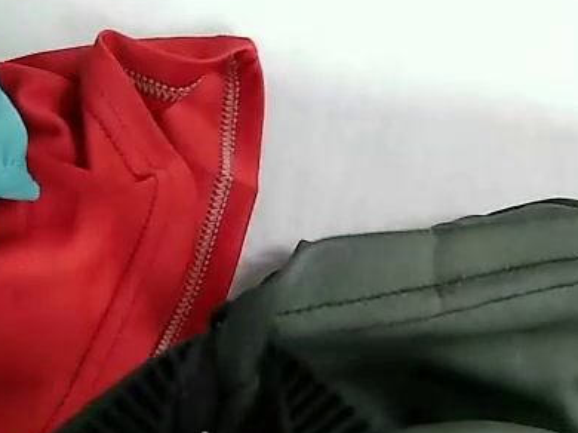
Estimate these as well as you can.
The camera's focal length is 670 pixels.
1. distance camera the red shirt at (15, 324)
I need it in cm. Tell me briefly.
Close to 19.8 cm.
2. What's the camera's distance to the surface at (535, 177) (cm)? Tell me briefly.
Around 26.1 cm.
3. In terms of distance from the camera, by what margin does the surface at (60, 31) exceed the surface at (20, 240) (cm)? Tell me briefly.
5.3 cm, approximately.
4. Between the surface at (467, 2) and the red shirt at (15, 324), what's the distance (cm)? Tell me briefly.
Roughly 19.9 cm.
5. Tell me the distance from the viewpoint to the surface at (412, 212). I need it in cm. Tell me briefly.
It's roughly 26.0 cm from the lens.
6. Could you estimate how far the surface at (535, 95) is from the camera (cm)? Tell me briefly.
The camera is 26.2 cm from the surface at (535, 95).
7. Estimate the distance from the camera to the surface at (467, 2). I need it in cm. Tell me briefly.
26.4 cm, roughly.
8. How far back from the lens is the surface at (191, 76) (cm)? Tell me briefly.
24.3 cm, roughly.
